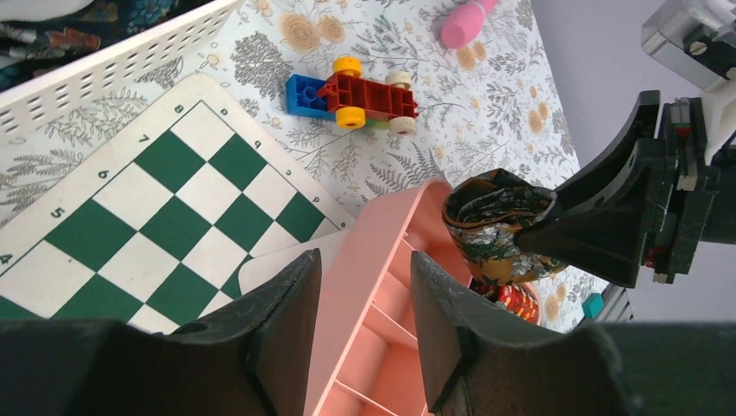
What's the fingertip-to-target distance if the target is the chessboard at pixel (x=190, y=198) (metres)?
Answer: 0.202
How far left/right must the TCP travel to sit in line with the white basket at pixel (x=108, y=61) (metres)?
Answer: left by 0.147
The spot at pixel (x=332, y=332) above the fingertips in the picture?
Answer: no
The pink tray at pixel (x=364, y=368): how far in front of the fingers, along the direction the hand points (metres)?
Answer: 0.032
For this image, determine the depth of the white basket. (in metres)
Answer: 0.210
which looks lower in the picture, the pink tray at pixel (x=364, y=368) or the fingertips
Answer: the pink tray at pixel (x=364, y=368)
